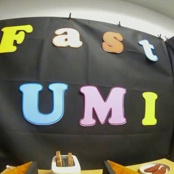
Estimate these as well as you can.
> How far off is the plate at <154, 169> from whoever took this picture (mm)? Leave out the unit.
596
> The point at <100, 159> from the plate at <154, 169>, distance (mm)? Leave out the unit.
395
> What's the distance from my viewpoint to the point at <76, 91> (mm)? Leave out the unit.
917
